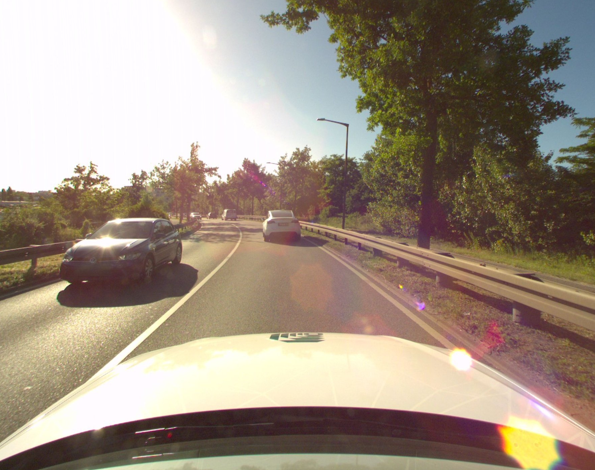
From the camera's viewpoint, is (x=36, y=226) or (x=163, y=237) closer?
(x=163, y=237)

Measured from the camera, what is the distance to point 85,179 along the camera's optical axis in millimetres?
32963

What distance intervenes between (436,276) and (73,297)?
22.0ft

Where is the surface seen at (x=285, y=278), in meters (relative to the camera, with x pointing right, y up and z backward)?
(-0.28, -0.95, -7.43)

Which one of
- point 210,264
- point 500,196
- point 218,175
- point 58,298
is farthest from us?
point 218,175

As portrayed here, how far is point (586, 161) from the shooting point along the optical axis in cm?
1561

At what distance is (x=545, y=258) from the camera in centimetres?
1157

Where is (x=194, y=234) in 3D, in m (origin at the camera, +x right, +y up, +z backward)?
(-7.33, 0.05, -22.87)

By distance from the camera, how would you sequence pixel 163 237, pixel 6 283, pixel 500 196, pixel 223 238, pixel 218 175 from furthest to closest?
pixel 218 175, pixel 223 238, pixel 500 196, pixel 163 237, pixel 6 283

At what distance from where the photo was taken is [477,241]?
15599 millimetres

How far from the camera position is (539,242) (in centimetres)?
1253

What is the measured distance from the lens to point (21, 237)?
42.8 feet

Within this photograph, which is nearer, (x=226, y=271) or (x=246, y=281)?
(x=246, y=281)

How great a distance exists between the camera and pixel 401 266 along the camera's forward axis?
7938 millimetres

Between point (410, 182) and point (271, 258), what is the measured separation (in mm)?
10741

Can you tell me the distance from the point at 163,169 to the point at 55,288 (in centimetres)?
2241

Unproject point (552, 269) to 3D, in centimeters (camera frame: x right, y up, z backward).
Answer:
(655, -85, -860)

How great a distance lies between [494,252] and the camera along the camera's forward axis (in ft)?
41.5

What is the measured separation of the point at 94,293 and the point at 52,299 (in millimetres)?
667

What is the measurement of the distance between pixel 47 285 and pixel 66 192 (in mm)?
22263

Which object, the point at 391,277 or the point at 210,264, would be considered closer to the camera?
the point at 391,277

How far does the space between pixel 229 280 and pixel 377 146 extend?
16.8 m

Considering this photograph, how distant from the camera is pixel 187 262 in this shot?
10139 millimetres
